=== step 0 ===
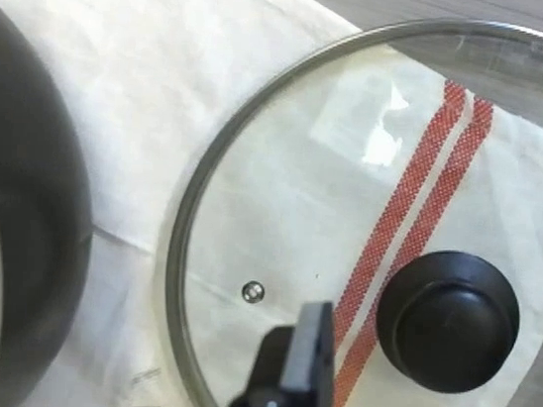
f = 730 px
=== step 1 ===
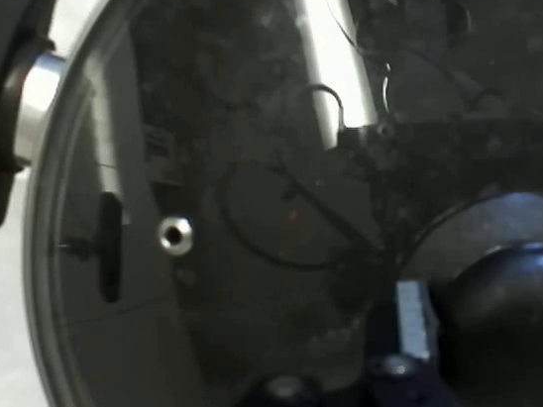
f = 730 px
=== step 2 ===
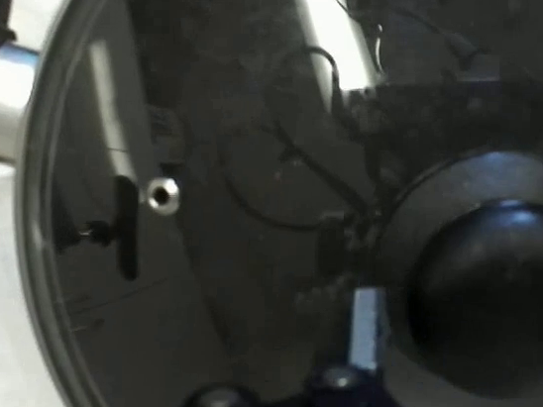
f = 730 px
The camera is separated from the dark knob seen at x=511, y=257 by 15.0 cm.
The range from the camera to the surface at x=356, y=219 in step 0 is 32.6 cm.
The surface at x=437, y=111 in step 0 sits 31.1 cm from the camera.
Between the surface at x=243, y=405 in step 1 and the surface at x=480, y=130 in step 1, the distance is 11.3 cm.
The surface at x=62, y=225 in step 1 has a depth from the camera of 21.7 cm.
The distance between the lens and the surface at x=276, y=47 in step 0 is 32.0 cm.
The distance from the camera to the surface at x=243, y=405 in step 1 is 11.3 cm.
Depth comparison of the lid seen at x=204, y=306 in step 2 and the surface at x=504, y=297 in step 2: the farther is the lid seen at x=204, y=306 in step 2.
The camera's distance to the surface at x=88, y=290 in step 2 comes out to 20.7 cm.
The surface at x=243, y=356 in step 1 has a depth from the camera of 21.1 cm.
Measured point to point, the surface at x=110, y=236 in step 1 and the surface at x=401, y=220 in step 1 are 8.2 cm apart.
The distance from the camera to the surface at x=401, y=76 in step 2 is 18.0 cm.
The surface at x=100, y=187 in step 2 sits 20.1 cm from the camera.
